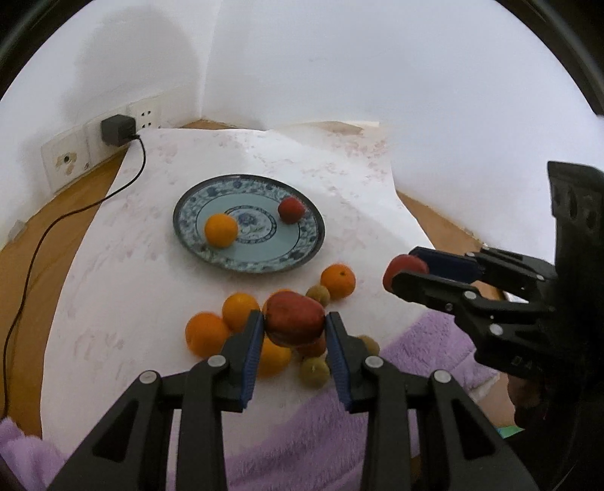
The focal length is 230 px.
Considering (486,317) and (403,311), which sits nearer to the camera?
(486,317)

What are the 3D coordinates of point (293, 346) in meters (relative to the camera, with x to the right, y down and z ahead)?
(0.000, 0.046, 0.114)

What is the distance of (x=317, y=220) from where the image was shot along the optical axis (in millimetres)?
284

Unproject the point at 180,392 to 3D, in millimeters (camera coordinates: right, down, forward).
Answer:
(-39, 46, 64)

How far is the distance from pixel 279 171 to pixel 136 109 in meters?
0.318

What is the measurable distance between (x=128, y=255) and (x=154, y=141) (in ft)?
0.790

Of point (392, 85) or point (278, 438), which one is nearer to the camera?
point (278, 438)

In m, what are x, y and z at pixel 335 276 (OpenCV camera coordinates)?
(0.039, 0.017, 0.218)

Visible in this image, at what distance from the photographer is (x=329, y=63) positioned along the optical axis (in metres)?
0.332

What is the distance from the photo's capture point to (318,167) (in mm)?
428

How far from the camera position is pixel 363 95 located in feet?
1.178

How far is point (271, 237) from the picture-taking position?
26.4 centimetres

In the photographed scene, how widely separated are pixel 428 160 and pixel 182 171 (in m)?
0.470

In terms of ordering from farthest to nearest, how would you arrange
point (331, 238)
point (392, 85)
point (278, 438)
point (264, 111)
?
1. point (264, 111)
2. point (392, 85)
3. point (331, 238)
4. point (278, 438)

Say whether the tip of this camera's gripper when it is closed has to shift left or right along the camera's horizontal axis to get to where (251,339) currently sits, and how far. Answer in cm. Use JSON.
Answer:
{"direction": "left", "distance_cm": 1.8}

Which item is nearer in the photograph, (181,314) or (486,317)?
(486,317)

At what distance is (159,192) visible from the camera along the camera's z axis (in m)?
0.273

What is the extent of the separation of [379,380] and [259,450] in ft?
0.383

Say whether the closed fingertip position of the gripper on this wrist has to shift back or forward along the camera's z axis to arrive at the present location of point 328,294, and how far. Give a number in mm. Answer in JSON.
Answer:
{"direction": "forward", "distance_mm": 79}

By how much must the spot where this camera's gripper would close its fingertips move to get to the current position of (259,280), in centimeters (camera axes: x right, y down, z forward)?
(-3.3, -1.3, 9.4)

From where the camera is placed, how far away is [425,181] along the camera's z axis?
428mm

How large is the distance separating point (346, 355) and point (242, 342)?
4.3cm

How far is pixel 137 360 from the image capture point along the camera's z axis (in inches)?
5.54

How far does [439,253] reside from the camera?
0.464 feet

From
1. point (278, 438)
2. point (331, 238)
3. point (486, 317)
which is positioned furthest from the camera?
point (331, 238)

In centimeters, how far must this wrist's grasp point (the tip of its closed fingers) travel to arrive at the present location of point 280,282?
10.0

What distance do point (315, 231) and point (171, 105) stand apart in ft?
1.457
